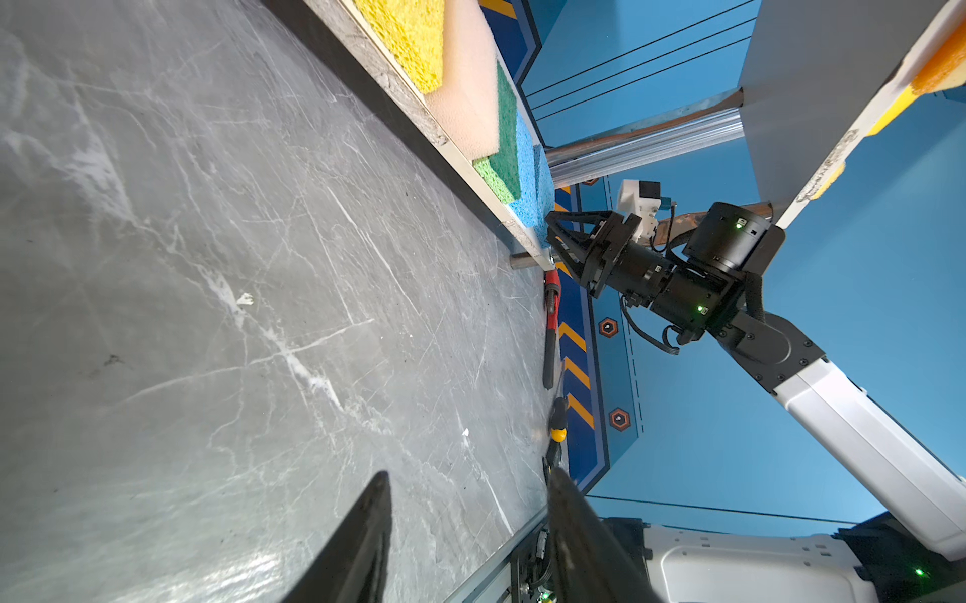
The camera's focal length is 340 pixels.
What's the approach-axis offset to the pale-yellow sponge at pixel column 407, row 21 from the fingertips?
(A) 8.3 centimetres (B) 33.2 centimetres (C) 16.6 centimetres
(C) 16.6 centimetres

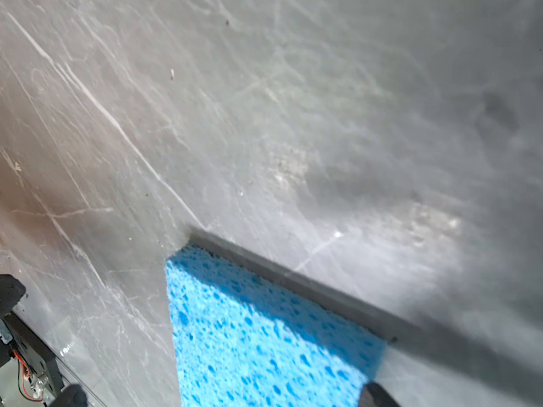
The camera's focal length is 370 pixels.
What's the approach-axis offset to the thin blue sponge from the fingertips?
(A) 4.4 centimetres (B) 2.2 centimetres
(B) 2.2 centimetres

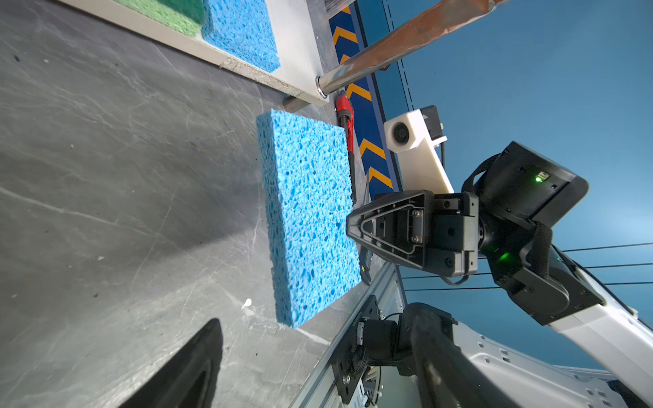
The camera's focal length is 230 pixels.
What's the approach-axis offset to the blue sponge at pixel column 314, row 254 from the fingertips?
(A) 21.8 centimetres (B) 6.1 centimetres (C) 11.5 centimetres (D) 3.2 centimetres
(B) 6.1 centimetres

